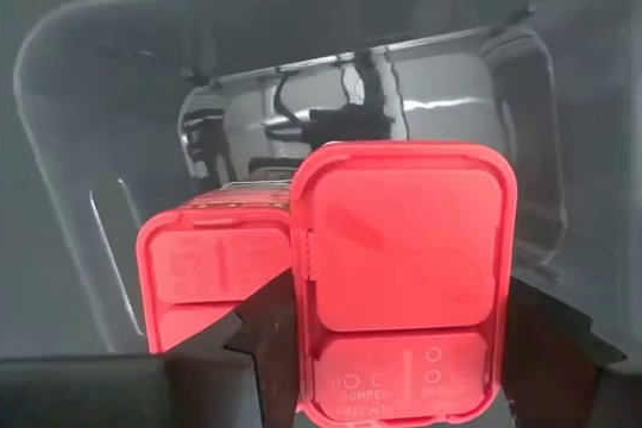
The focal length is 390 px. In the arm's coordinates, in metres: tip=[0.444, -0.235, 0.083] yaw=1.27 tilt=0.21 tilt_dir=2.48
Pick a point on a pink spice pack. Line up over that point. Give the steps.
Pink spice pack: at (400, 279)
Where the gripper would land: (405, 281)
Error right in the image ~ -0.006 m
Error up in the image ~ 0.011 m
Image right, in the arm's axes = (cos(yaw), sin(yaw)) = (cos(1.27), sin(1.27)) = (0.296, 0.955)
Image up, in the arm's axes = (-sin(yaw), cos(yaw)) = (-0.955, 0.296)
Move = error right * image right + error up * image up = -0.006 * (0.296, 0.955) + 0.011 * (-0.955, 0.296) = (-0.012, -0.002) m
New position = tip + move = (0.444, -0.235) + (-0.012, -0.002) = (0.432, -0.237) m
Distance to move = sqrt((-0.012)**2 + (-0.002)**2) = 0.012 m
Lined up to begin with (within 0.02 m)? 0.012 < 0.02, so yes
